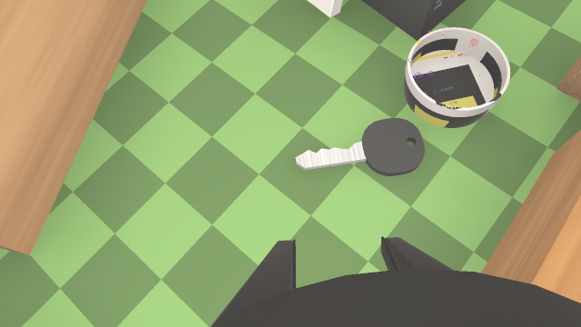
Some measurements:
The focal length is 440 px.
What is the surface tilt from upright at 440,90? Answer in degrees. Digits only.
90

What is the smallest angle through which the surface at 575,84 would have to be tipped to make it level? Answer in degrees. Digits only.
63

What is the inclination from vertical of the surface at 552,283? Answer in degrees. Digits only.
90

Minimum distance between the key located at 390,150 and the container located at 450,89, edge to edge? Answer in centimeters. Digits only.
0.5

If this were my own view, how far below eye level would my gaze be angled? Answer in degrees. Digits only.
66

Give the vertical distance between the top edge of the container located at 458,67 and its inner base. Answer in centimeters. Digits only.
1.2

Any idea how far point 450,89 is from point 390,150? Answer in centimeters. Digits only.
3.7

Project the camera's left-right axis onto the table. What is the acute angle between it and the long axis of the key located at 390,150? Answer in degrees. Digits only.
8

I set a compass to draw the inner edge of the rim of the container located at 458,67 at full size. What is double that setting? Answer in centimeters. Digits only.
3.6

